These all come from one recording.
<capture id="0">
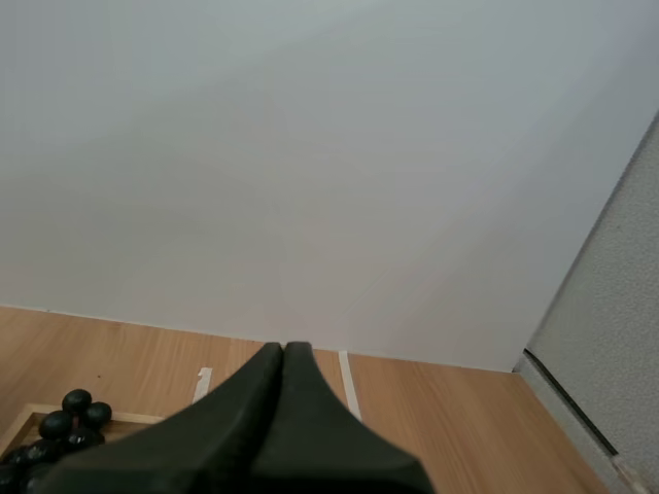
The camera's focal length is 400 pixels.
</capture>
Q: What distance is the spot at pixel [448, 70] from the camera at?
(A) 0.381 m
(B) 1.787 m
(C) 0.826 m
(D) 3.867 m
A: (A) 0.381 m
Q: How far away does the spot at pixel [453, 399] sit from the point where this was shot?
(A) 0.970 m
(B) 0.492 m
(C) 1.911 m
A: (B) 0.492 m
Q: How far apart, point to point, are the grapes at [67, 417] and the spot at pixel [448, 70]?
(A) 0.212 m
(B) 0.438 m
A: (B) 0.438 m
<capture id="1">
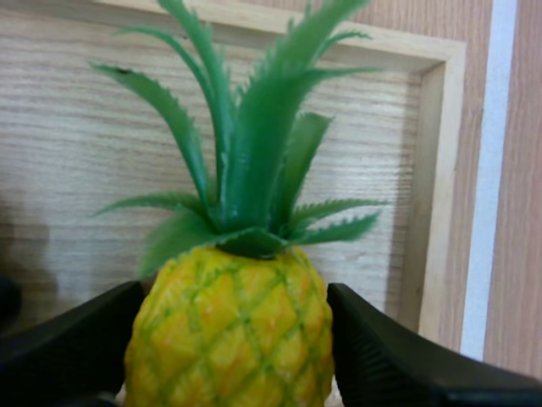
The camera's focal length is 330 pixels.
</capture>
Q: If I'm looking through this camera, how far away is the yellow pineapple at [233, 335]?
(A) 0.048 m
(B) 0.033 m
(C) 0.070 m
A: (C) 0.070 m
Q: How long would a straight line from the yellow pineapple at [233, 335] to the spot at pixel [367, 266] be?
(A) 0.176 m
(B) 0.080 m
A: (B) 0.080 m
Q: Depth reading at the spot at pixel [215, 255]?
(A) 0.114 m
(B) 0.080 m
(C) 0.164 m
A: (B) 0.080 m
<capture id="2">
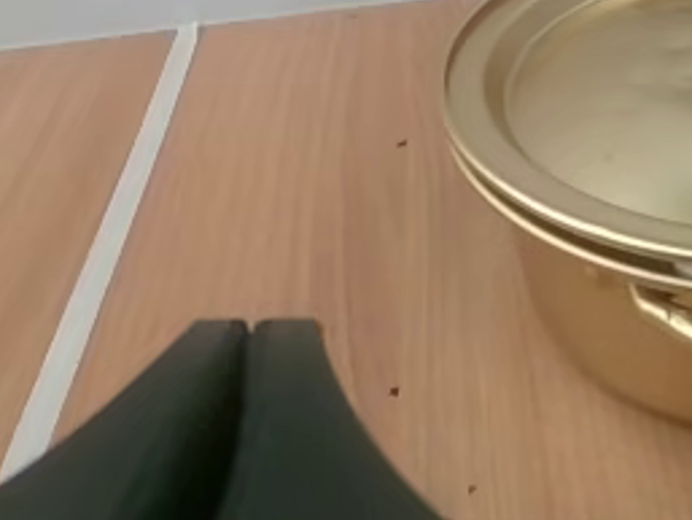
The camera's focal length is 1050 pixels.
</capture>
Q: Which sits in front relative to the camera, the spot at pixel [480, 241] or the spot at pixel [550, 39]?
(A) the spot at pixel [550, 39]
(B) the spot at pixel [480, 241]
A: (A) the spot at pixel [550, 39]
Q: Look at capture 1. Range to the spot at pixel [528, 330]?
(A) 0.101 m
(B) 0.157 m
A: (B) 0.157 m
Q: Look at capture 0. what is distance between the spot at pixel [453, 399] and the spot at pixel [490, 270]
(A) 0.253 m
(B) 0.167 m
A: (B) 0.167 m
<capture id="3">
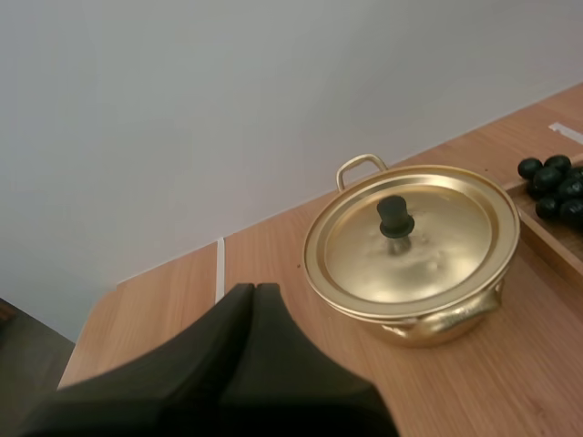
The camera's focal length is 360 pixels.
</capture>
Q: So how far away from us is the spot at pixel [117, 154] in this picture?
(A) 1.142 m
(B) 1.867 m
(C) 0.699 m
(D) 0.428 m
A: (D) 0.428 m
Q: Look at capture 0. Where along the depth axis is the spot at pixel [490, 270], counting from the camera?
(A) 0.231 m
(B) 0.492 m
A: (B) 0.492 m
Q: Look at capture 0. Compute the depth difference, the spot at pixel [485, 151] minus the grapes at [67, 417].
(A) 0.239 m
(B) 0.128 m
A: (B) 0.128 m
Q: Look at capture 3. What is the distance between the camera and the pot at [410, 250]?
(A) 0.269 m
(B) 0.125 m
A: (A) 0.269 m
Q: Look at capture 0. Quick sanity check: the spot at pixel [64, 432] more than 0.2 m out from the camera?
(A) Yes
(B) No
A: (A) Yes
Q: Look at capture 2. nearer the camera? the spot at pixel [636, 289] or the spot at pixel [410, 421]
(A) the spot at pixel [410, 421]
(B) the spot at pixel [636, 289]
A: (B) the spot at pixel [636, 289]
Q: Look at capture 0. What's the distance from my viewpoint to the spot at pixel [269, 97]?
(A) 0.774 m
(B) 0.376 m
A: (B) 0.376 m
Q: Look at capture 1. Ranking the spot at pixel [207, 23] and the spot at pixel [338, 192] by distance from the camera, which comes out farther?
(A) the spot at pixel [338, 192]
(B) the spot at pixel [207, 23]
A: (A) the spot at pixel [338, 192]
